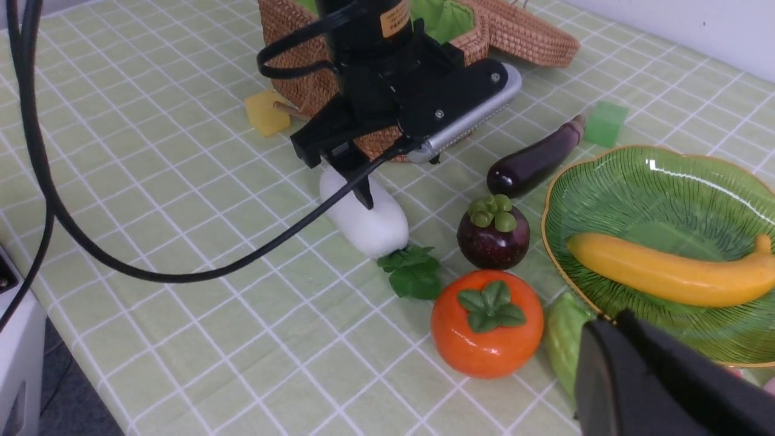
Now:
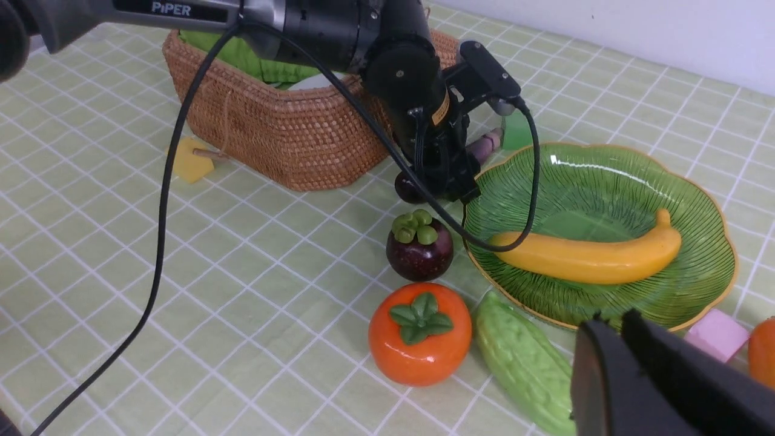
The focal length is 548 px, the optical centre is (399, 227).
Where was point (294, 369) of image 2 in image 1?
[349, 340]
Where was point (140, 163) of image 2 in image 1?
[218, 110]
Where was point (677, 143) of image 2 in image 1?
out of view
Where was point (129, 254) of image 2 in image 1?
[197, 197]
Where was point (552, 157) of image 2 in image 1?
[650, 162]
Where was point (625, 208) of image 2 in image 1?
[719, 228]
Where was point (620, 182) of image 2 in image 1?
[718, 199]
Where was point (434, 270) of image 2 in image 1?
[506, 261]
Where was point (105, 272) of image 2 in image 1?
[171, 211]
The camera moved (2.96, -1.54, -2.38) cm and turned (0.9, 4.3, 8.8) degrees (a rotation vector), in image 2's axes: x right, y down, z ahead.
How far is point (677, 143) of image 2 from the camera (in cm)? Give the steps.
In image 1: out of view, so can't triangulate
Estimated depth ≈ 66.7 cm
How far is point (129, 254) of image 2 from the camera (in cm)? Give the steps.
In image 1: (197, 197)
Lens distortion: small
Corrected for the turn = (197, 197) rotated by (-0.9, -4.3, -8.8) degrees = (147, 240)
Shift in x = 147 − 129 = 18 px
Pixels from centre = 147 − 399 = -252 px
Depth = (focal length × move right − pixels from centre × move ahead) / shift = (548 × 2.96 − (-252) × (-2.38)) / 18 = (1622.08 − 599.76) / 18 = 1022.32 / 18 = 56.8 cm
